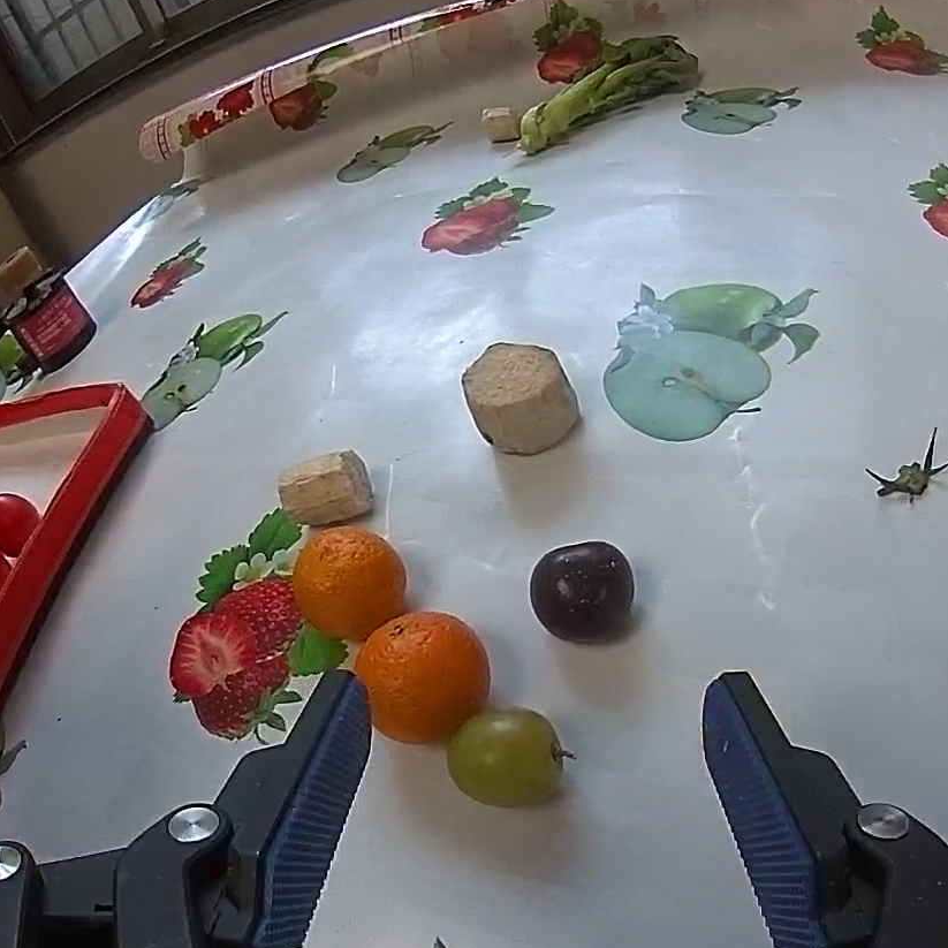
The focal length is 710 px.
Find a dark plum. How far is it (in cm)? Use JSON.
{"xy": [582, 590], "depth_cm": 18.2}
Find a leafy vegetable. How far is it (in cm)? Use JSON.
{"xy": [607, 84], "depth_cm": 42.0}
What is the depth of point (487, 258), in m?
0.340
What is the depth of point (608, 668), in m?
0.187
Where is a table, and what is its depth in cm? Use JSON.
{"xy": [744, 194], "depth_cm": 32.6}
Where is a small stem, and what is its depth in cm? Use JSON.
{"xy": [912, 477], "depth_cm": 19.7}
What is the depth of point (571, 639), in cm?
19.5
